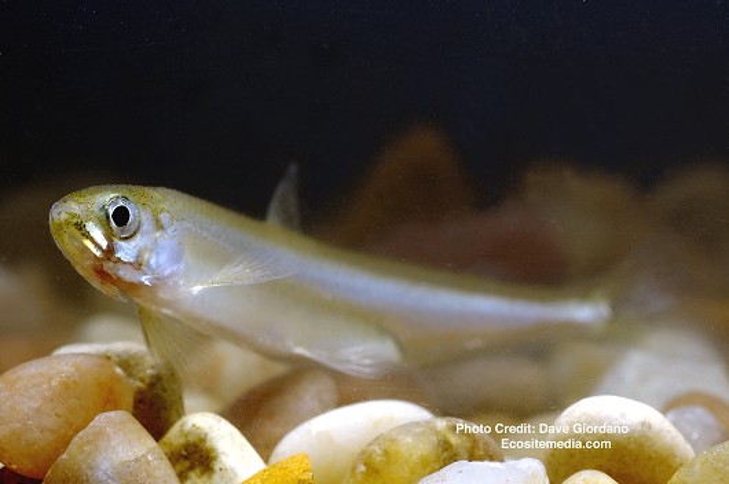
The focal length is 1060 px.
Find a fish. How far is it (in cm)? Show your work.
Location: (289, 283)
Edges: (54, 238), (599, 329)
Apparent span = sqrt((599 - 54)^2 + (329 - 238)^2) = 553 px
Actual span: about 5.0 cm
Distance = focal length * actual span / apparent span = 1060 * 5.0 / 553 = 9.6 cm
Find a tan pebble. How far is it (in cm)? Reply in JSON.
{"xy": [145, 381], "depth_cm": 8.6}
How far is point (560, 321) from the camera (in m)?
0.10
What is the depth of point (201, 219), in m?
0.09
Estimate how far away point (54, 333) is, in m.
0.10
